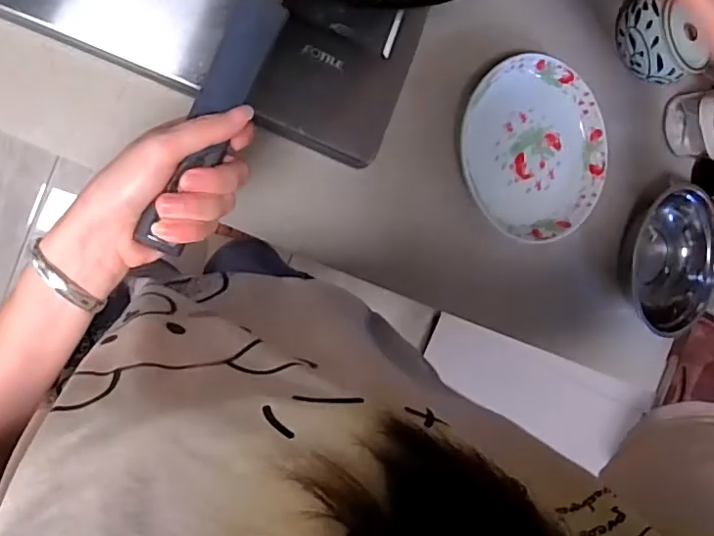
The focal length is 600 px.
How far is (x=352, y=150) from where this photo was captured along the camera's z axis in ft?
1.819

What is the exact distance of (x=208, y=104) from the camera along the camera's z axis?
341mm

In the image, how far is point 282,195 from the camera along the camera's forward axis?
21.69 inches

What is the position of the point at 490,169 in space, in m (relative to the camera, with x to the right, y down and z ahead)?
(0.139, -0.097, 0.602)

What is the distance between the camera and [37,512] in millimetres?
200

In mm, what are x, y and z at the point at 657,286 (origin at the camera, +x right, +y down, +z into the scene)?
(408, 36, 740)

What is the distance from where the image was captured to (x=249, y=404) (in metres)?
0.264

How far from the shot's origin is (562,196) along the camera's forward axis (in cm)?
65.0

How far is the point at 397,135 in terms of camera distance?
576mm

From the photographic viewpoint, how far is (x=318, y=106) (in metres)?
0.531

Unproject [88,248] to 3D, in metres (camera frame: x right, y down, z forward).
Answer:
(-0.151, -0.009, 0.316)

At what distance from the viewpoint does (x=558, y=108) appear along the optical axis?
0.633 metres
